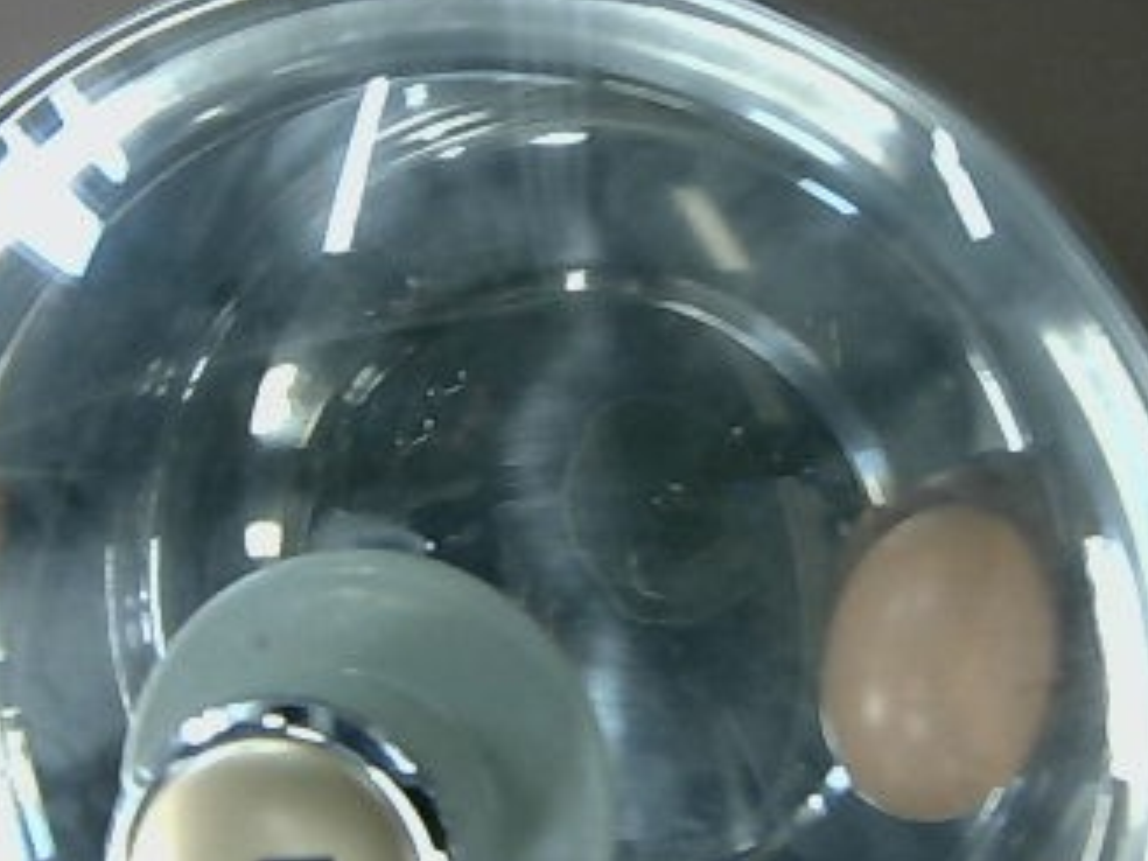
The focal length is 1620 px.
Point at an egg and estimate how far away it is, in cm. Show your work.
Location: (939, 677)
Edge pixels: (938, 509), (938, 817)
Span in the image = 817 − 509 = 308 px
Real span ≈ 5.4 cm
Distance = focal length × real span / span in the image = 1620 × 5.4 / 308 = 28.4 cm
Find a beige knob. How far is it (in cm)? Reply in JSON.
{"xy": [239, 806], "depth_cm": 18.7}
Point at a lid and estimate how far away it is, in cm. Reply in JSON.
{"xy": [698, 477], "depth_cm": 31.4}
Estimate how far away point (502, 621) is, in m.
0.213
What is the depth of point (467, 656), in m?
0.206
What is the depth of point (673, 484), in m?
0.315
